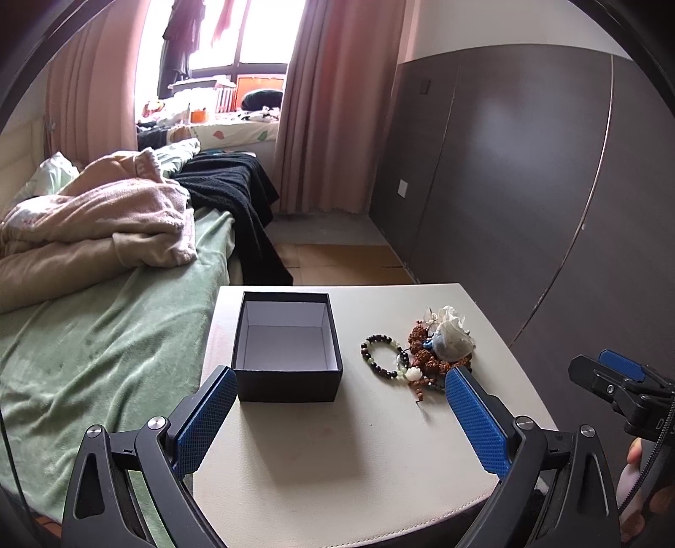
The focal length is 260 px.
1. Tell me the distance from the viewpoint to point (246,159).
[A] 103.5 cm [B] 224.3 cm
[A] 103.5 cm
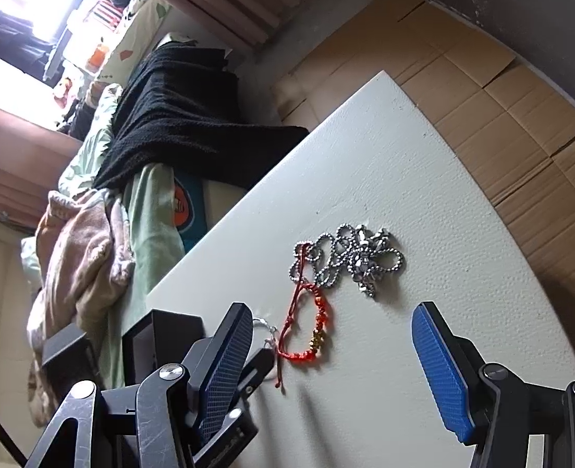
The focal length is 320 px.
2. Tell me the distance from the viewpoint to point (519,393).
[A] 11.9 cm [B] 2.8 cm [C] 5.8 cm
[C] 5.8 cm
